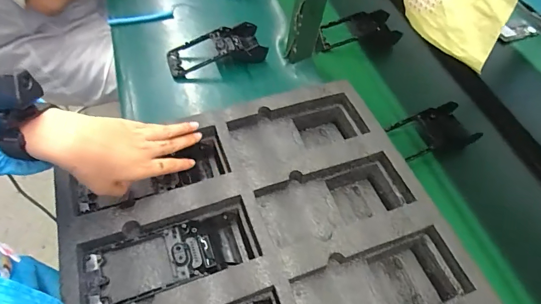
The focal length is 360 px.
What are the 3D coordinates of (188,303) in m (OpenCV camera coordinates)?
(-0.084, 0.156, 0.370)

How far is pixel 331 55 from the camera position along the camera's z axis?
2.487ft

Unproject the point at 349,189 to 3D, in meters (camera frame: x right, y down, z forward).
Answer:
(0.117, 0.056, 0.534)

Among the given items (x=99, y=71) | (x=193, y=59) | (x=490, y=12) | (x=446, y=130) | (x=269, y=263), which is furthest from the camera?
(x=99, y=71)

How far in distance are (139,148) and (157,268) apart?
13.8 cm

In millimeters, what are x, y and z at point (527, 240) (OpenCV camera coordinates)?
(458, 158, 640)

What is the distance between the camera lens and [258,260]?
1.314 ft

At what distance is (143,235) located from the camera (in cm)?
42.3

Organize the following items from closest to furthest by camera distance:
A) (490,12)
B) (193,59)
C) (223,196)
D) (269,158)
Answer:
(490,12)
(223,196)
(269,158)
(193,59)

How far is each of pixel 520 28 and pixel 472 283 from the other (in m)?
0.743

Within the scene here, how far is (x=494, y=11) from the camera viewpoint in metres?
0.324

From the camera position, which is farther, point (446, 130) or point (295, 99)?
point (446, 130)

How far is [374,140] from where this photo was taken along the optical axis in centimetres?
50.2

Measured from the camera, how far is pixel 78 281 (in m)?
0.378

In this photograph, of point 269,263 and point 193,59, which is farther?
point 193,59

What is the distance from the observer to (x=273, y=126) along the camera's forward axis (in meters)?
0.539

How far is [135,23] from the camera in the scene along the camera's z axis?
0.751 meters

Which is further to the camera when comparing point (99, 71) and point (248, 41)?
point (99, 71)

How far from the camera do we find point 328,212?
47.3 centimetres

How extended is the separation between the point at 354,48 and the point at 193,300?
593mm

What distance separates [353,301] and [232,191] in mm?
190

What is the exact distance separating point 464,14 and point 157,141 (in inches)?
14.18

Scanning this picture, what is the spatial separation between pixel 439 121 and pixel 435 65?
0.577ft
